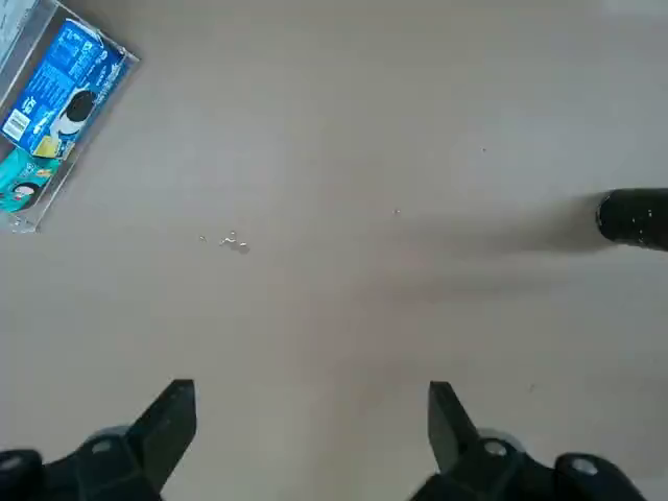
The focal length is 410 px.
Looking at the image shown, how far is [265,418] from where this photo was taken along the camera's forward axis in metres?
0.672

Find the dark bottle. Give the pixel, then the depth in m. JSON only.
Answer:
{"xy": [635, 219], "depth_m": 0.553}

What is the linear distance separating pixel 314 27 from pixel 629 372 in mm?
744

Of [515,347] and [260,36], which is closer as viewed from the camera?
[260,36]

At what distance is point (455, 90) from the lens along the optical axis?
60.0 centimetres

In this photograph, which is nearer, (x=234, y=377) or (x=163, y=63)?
(x=163, y=63)

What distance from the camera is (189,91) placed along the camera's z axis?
59.6 cm

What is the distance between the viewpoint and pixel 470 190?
2.041ft

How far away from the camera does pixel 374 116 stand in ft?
1.984

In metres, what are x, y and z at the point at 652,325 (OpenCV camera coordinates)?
(0.518, 0.113, 0.656)

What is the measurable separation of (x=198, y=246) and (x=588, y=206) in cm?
61.0

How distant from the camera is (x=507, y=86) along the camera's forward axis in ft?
1.970

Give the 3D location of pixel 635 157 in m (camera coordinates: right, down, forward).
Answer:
(0.460, -0.153, 0.617)

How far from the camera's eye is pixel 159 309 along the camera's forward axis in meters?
0.644

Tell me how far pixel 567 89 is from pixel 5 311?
0.939m

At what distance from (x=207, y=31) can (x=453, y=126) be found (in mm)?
388

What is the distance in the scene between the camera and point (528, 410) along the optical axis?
0.675 m
